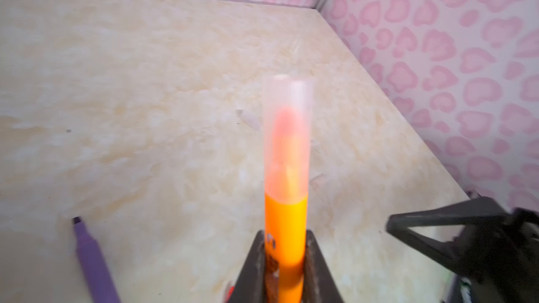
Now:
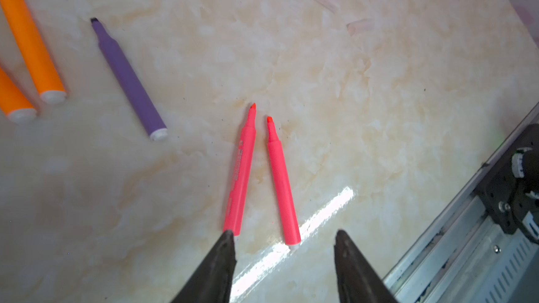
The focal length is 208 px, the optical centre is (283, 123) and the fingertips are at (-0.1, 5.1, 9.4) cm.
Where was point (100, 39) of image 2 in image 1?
[79, 244]
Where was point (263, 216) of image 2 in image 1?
out of view
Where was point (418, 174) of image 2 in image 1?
out of view
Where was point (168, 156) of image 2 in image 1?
out of view
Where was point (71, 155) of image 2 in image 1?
out of view
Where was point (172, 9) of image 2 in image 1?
[158, 190]
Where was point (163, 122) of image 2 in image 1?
out of view
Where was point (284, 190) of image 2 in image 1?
out of view
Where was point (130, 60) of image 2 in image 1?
[107, 257]
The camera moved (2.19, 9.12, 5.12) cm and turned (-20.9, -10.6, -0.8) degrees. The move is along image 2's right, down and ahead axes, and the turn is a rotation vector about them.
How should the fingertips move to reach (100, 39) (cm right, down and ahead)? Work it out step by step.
Same point in image 1: (79, 244)
Lens distortion: small, but non-square pixels can throw off triangulation
Depth ≈ 18.9 cm
Right of the camera ≈ -16.6 cm
Down from the camera ≈ -7.1 cm
From the fingertips = (right, down, depth) − fingertips = (-16.6, -7.1, 18.9) − (-0.1, 5.1, 9.4) = (-16.5, -12.2, 9.5) cm
Between the fingers? no
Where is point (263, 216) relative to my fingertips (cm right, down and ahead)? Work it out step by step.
Same point in image 1: out of view, so can't triangulate
Depth ≈ 20.6 cm
Right of the camera ≈ -1.9 cm
Down from the camera ≈ 8.6 cm
From the fingertips = (right, down, depth) − fingertips = (-1.9, 8.6, 20.6) − (-0.1, 5.1, 9.4) = (-1.8, 3.5, 11.2) cm
Between the fingers? no
